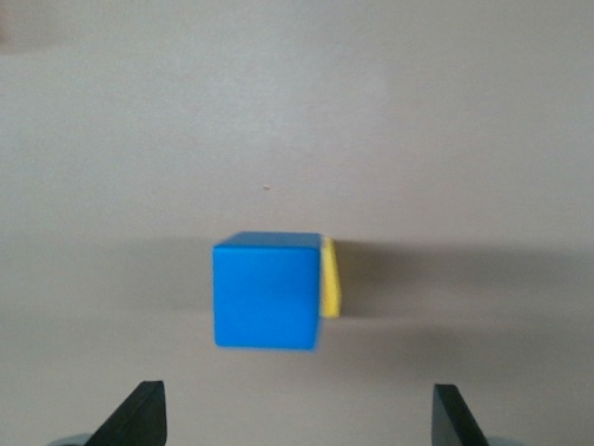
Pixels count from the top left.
Input: What do the fingertips have to move, sideways, up/down and forward/back, to reach the yellow cube at column 330, row 279, in cm?
Output: right 1.0, then up 0.8, then forward 15.9
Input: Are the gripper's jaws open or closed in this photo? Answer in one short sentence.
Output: The gripper's jaws are open.
Input: What planar move lines the claw up with the blue cube at column 266, row 290, no forward motion, in cm?
Output: left 1.9, then up 2.8
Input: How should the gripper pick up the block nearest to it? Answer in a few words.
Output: Grip it gently by opposite sides.
Input: Quick check: fingertips to the blue cube at column 266, row 290, along the approach axis, how far, in cm?
Output: 4.3
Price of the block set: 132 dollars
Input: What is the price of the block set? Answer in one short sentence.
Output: The block set costs 132 dollars.
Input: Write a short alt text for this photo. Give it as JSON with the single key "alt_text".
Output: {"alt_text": "A blue block partly hiding a yellow block on a plain pale surface, with two dark gripper fingers at the bottom edge."}
